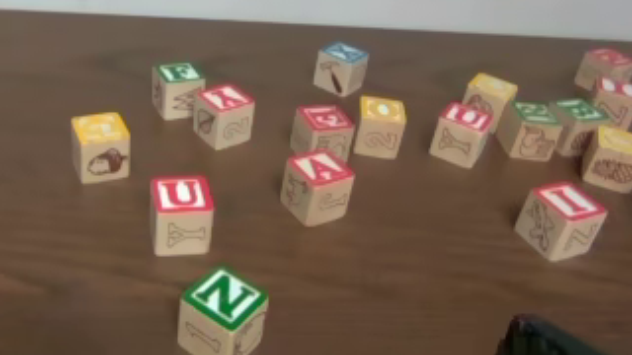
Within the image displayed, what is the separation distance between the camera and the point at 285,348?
307 millimetres

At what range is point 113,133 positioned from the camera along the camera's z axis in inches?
14.42

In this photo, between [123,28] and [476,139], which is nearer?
[476,139]

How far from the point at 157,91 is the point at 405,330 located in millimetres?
237

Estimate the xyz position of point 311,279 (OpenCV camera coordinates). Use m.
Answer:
(-0.005, 0.053, 0.346)

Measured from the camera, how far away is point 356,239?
0.378m

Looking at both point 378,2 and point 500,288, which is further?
point 378,2

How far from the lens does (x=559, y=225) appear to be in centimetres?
38.3

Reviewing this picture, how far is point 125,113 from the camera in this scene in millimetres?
444

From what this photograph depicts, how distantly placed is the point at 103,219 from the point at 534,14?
1.659ft

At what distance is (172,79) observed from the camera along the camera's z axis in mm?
433

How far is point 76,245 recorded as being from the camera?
0.331 meters

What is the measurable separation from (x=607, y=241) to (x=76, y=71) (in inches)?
15.04

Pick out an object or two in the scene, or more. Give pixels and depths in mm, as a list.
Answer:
- cube (318,188): 366 mm

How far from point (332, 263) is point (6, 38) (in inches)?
13.70

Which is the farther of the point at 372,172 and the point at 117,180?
the point at 372,172

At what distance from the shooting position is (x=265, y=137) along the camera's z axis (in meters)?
0.448

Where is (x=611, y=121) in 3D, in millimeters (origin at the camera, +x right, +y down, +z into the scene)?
(201, -41, 487)
